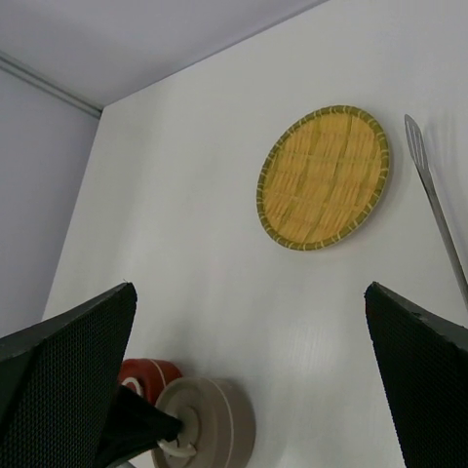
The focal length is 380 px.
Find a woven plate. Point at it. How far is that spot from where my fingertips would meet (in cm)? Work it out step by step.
Where the fingertips would meet: pixel (247, 289), depth ≈ 14.9 cm
Woven plate: pixel (323, 175), depth ≈ 45.3 cm
Ahead = object depth - fingertip depth = 45.3 - 14.9 = 30.4 cm
Right of the fingertips ≈ 8.2 cm
Down from the fingertips ≈ -9.3 cm
Distance = √(ahead² + right² + down²) = √(30.4² + 8.2² + (-9.3)²) = 32.8 cm
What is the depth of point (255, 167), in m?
0.548
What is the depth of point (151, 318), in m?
0.613
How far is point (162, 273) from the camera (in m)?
0.629
